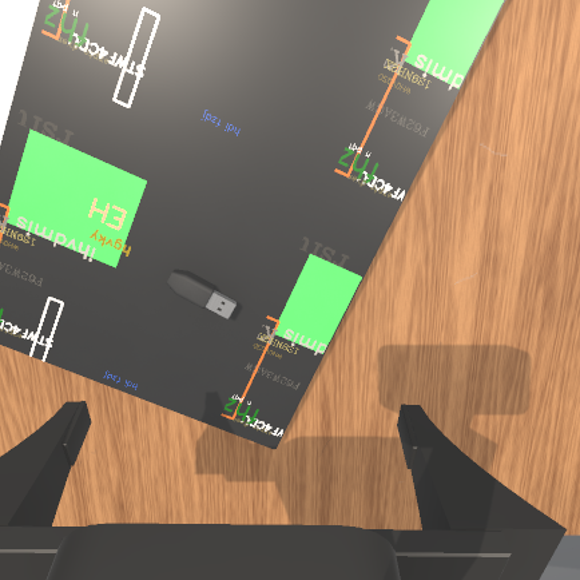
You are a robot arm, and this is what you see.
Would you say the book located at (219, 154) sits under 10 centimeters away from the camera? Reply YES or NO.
NO.

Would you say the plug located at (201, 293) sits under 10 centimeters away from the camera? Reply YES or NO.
NO.

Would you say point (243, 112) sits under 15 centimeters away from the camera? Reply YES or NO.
NO.

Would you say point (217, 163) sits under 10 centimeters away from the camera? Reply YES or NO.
NO.

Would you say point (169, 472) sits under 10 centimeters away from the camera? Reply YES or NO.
NO.

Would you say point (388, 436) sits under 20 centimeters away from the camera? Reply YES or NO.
NO.

